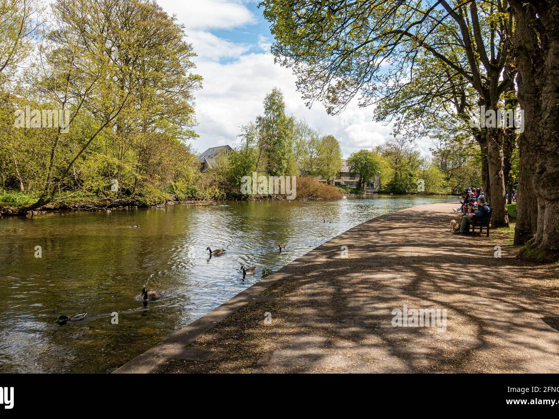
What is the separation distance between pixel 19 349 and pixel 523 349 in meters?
7.38

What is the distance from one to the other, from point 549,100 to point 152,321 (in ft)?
35.2

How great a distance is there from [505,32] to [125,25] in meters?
30.0

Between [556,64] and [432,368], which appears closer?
[432,368]

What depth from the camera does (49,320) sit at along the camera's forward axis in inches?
260

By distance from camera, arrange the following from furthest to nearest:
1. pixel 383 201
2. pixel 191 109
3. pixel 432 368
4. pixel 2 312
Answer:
pixel 383 201 → pixel 191 109 → pixel 2 312 → pixel 432 368

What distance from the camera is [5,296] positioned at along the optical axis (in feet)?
25.8

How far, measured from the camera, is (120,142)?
28229 millimetres

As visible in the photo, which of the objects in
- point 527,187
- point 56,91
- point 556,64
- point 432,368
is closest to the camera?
point 432,368

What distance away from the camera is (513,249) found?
36.4 ft

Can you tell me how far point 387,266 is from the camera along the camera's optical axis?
8.75m

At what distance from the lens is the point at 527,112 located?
389 inches

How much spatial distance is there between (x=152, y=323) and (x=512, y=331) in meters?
6.05

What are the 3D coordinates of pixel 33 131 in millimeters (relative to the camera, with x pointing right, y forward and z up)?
(-15973, 21253, 5059)

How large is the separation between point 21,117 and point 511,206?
34.1 meters

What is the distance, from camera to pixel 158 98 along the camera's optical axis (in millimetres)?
31783

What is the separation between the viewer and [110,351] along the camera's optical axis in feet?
17.5

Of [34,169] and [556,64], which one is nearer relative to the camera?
[556,64]

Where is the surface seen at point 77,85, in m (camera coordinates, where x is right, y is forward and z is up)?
(-12.92, 21.06, 7.90)

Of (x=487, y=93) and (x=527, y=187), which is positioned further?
(x=487, y=93)

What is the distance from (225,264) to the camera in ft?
38.7

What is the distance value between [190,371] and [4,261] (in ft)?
35.7

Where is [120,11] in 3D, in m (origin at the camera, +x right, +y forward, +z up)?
(-14.44, 30.03, 17.98)
